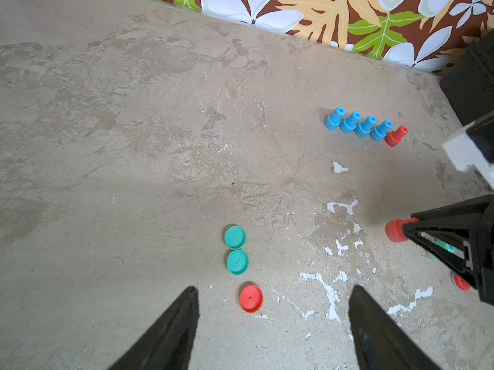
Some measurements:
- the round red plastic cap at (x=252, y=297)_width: 2.8 centimetres
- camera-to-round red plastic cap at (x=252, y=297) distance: 24.6 centimetres
